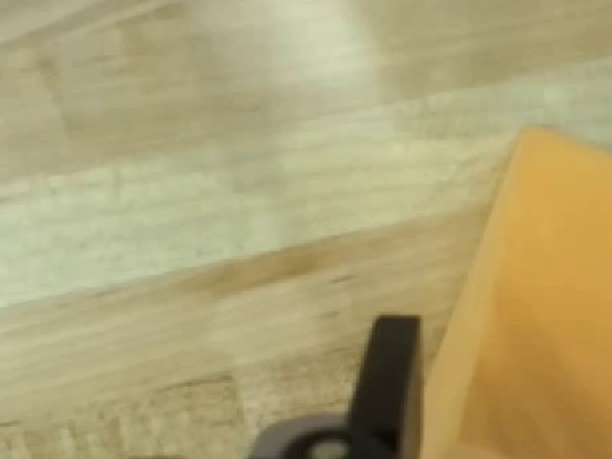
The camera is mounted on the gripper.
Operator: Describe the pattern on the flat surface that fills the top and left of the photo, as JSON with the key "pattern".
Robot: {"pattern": "wood grain in pale diagonal strips"}
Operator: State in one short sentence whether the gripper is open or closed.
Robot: It isn't possible to tell from this photo, because too little of the gripper is in view.
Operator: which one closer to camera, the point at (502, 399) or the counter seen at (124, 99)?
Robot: point at (502, 399)
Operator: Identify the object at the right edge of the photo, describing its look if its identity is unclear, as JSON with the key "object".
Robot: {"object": "smooth orange object with a paler angled side"}
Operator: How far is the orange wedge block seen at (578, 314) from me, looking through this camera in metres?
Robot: 0.188
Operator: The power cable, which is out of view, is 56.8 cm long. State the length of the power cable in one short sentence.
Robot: The power cable is 56.8 cm long.
